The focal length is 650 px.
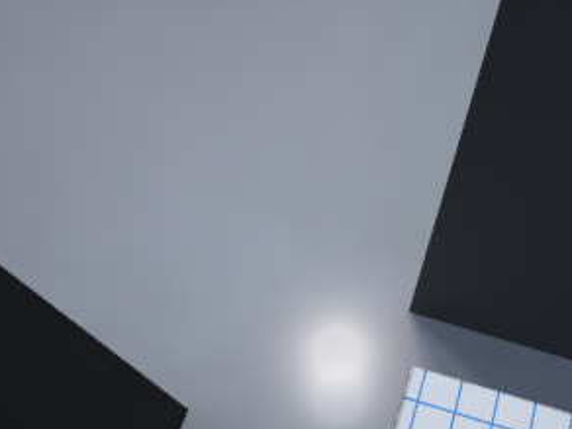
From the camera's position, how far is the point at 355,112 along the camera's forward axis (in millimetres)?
1389

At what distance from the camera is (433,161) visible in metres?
1.322

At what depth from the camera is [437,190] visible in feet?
4.236

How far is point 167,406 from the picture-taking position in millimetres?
1033

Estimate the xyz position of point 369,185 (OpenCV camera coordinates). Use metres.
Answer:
(0.171, -0.059, 1.310)

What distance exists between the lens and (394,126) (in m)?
1.367

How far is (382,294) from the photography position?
1.205 m

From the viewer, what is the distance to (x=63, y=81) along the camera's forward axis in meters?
1.474

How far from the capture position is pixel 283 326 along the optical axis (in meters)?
1.196

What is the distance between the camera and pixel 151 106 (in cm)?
143.1
